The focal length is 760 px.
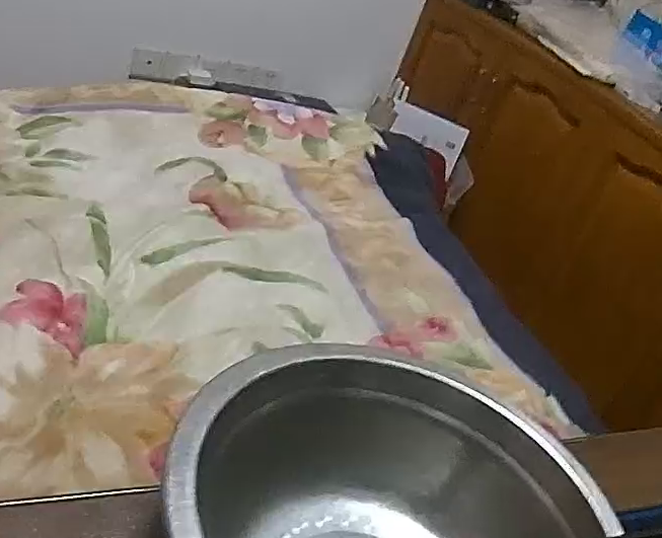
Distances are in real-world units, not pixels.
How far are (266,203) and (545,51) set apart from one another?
1046 mm

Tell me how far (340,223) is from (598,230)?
0.763 meters

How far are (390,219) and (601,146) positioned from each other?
0.709 meters

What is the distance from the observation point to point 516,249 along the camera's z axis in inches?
69.88

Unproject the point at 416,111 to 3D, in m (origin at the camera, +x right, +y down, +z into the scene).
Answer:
(0.231, -0.431, 2.011)

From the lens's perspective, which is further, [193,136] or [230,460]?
[193,136]

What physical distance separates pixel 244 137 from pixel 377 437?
98.2cm

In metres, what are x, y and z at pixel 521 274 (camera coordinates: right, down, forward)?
(0.450, 0.001, 1.757)

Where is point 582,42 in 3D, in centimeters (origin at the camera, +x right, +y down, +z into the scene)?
(60.3, -57.1, 170.6)

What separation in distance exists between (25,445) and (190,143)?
63.2 centimetres

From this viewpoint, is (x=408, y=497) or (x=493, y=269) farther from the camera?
(x=493, y=269)

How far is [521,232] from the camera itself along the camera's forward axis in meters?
1.766

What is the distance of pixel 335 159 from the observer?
1.203m

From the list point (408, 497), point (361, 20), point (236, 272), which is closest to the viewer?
point (408, 497)

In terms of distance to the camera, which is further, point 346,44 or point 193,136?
point 346,44

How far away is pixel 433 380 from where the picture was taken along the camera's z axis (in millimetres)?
222

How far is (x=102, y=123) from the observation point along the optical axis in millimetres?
1063

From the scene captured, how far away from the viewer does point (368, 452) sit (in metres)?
0.219

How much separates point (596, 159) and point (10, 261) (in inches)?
49.77

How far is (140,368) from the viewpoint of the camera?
0.673m

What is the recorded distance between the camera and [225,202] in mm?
981

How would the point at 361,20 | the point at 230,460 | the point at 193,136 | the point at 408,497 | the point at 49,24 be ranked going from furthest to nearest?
the point at 361,20, the point at 49,24, the point at 193,136, the point at 408,497, the point at 230,460

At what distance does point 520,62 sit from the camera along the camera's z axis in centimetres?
179.5
